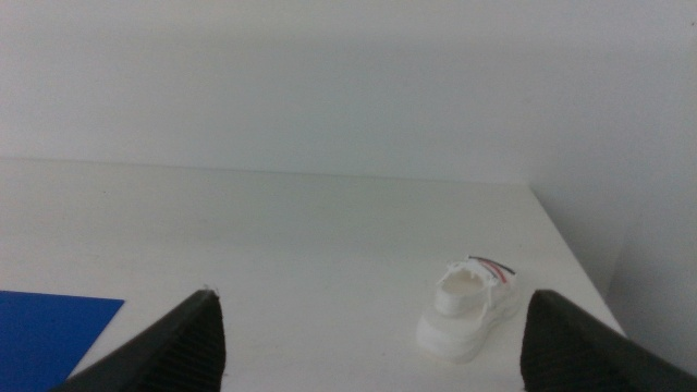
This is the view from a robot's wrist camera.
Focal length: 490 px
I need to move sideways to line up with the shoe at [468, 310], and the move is 0.082 m right.
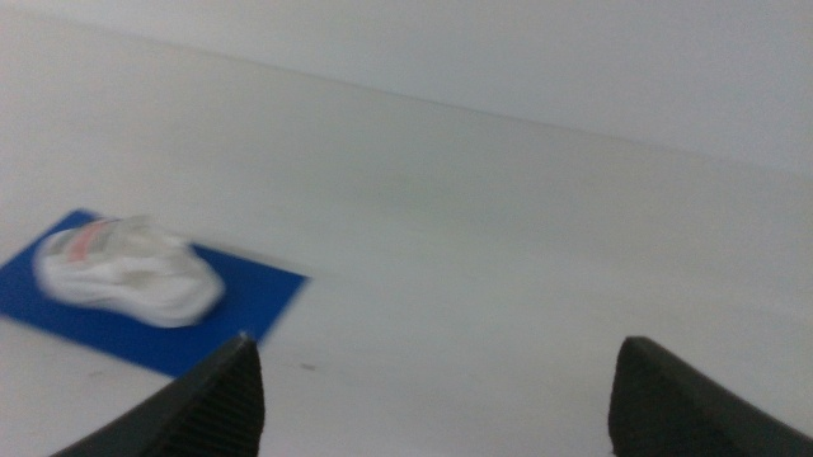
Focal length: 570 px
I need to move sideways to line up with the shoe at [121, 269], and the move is 0.176 m left.
